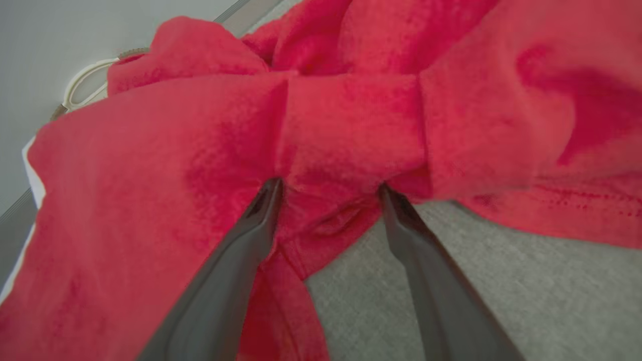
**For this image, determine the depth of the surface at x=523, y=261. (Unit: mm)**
87 millimetres

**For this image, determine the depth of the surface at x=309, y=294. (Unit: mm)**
91 millimetres

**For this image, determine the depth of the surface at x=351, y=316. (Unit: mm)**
89 millimetres

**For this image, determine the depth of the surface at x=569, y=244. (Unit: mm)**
86 millimetres

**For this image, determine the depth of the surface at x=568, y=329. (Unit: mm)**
79 millimetres

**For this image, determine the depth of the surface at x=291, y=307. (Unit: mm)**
89 millimetres

